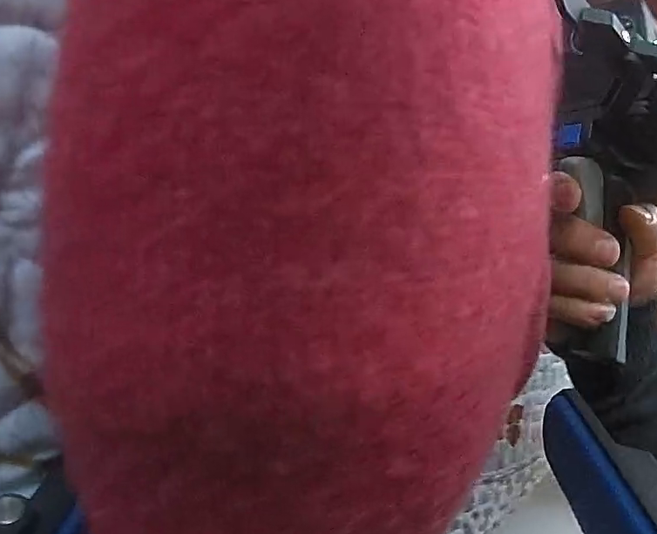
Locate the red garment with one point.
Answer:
(301, 181)

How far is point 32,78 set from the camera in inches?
3.00

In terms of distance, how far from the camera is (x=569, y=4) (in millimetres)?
200

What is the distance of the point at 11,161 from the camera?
3.02 inches

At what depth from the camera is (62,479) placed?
0.272 ft

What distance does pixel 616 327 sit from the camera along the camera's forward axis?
0.905 ft

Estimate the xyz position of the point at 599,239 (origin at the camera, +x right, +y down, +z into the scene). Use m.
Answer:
(0.151, -0.014, 0.270)

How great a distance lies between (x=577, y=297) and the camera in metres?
0.28

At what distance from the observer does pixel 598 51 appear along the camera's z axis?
0.704 ft

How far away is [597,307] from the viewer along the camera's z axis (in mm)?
271

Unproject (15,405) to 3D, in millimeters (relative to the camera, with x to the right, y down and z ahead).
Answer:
(-55, 25, 80)
